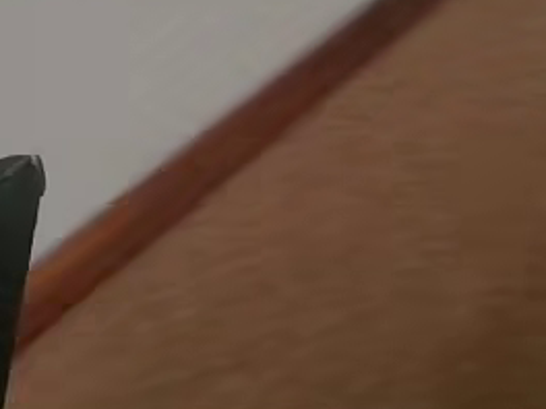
Give me the depth of pixel [19, 168]. Tell me briefly. Estimated at 3.7 inches.
Please give distance of pixel [185, 399] from pixel [160, 211]. Tell me briefly. Best guess: 2.1 inches.
Find the distance between pixel [261, 85] and the camera. Tell me briefly. It's about 10.0 inches away.
distance from camera to pixel [85, 379]? Tell me briefly. Its depth is about 7.6 inches.
Estimate the distance between the camera and pixel [214, 9]. Tell me briefly. About 11.4 inches.
